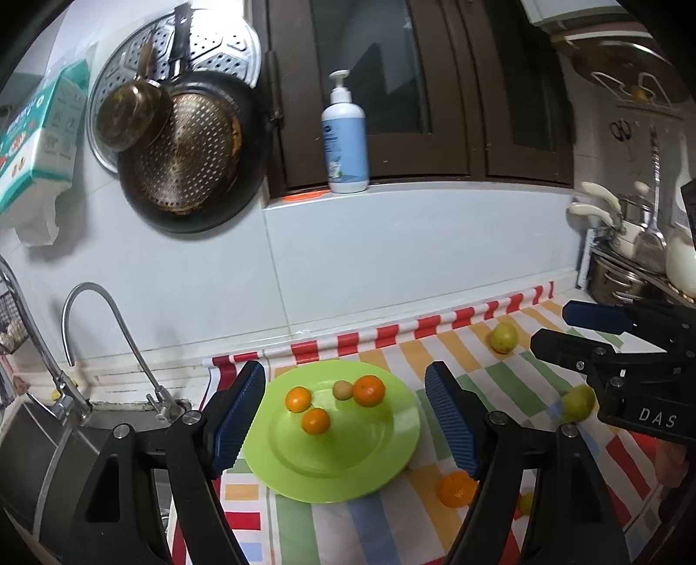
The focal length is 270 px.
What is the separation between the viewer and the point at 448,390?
0.089m

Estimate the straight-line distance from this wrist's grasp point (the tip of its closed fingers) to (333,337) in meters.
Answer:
0.291

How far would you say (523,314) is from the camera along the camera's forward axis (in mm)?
466

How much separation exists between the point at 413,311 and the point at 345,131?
1.017 ft

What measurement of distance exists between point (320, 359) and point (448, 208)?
323 millimetres

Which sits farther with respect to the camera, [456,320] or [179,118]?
[456,320]

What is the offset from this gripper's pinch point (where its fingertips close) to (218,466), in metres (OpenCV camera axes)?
(-0.038, 0.017, -0.069)

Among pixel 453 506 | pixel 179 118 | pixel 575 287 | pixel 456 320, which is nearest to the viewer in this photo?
pixel 453 506

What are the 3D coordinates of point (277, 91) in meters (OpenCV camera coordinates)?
(-0.104, -0.316, 0.314)

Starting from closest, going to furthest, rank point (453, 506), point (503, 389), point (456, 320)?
point (453, 506) → point (503, 389) → point (456, 320)

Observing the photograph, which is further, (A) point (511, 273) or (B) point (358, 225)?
(A) point (511, 273)

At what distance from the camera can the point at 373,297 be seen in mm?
430

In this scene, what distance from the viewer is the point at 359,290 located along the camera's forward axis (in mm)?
420

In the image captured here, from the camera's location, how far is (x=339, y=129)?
0.314 metres

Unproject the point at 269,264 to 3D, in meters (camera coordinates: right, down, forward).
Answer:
(-0.109, -0.045, 0.373)

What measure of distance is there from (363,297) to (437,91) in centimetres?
40.4

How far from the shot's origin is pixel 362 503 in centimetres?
21.0

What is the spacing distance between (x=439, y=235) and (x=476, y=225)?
77 millimetres

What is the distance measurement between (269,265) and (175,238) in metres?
0.150

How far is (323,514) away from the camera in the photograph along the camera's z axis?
7.85 inches

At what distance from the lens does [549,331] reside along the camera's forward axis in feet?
0.386

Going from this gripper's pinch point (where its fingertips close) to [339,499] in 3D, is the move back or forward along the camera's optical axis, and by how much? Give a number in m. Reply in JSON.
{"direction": "forward", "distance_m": 0.075}

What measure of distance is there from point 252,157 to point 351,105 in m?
0.159

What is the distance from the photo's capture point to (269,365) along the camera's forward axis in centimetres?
42.1

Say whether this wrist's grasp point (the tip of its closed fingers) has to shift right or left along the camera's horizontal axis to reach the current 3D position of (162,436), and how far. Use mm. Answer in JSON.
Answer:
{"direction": "left", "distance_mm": 61}

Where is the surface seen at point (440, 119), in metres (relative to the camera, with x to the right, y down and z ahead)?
(0.172, -0.317, 0.383)

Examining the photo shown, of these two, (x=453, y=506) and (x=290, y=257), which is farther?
(x=290, y=257)
